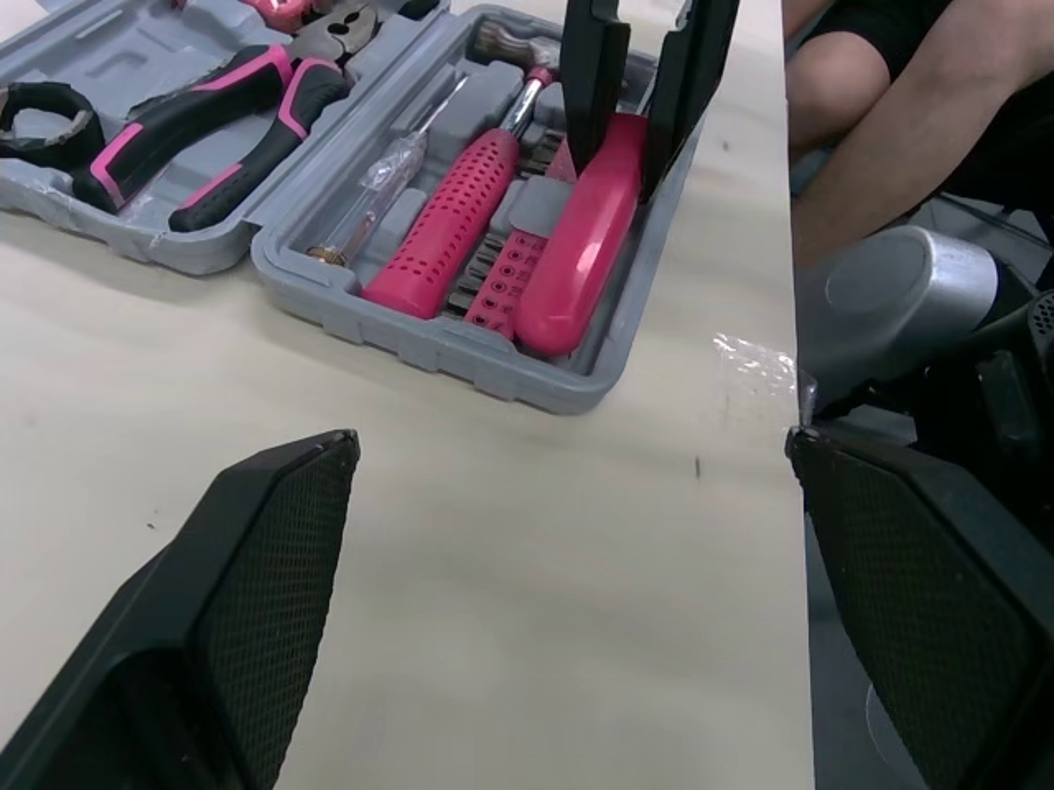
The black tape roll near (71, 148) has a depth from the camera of 0.20 metres.
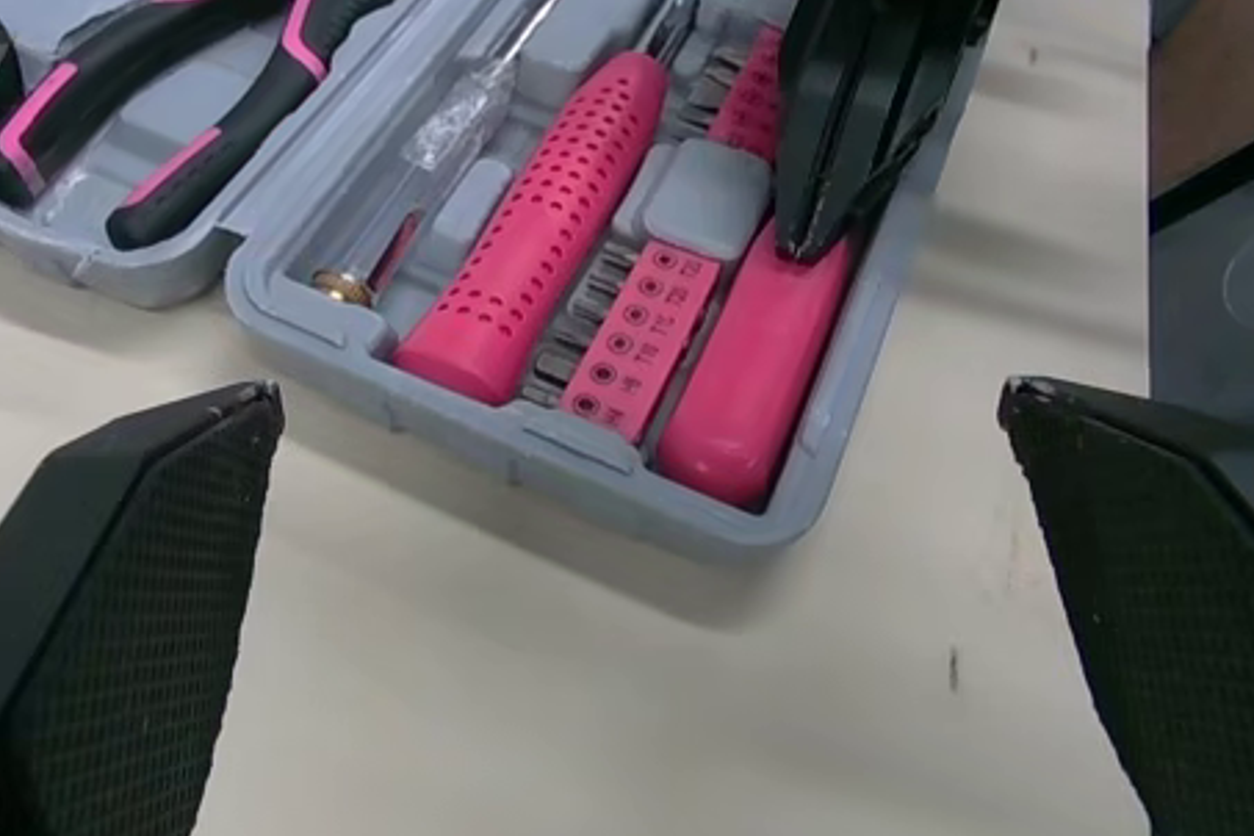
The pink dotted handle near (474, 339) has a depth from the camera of 0.19 metres.
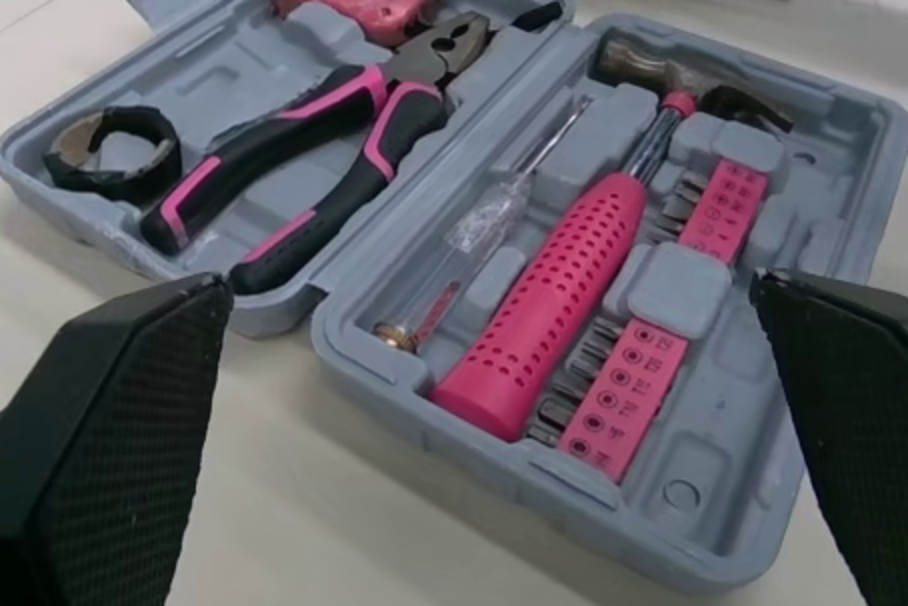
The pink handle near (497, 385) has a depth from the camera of 0.18 metres.
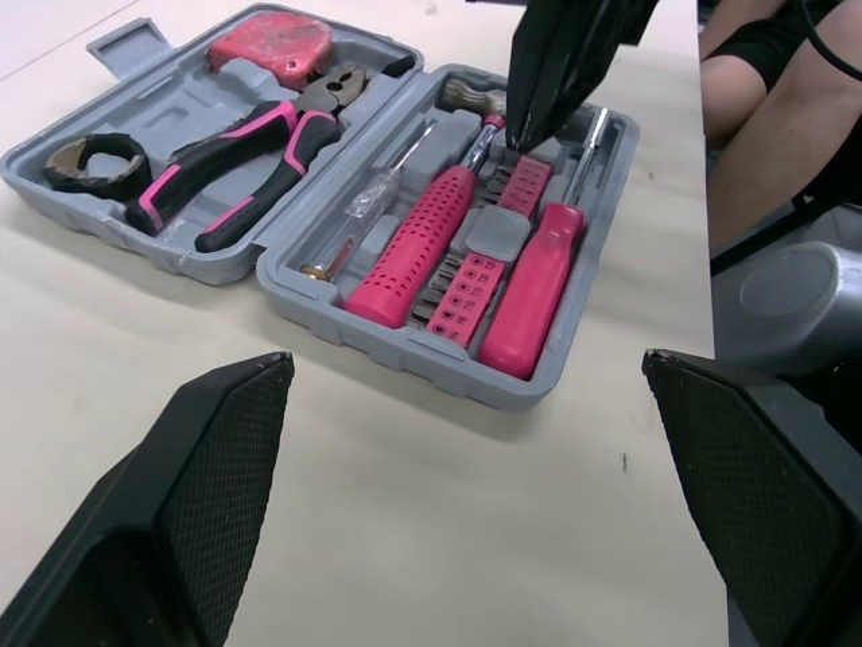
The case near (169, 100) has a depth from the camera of 0.26 metres.
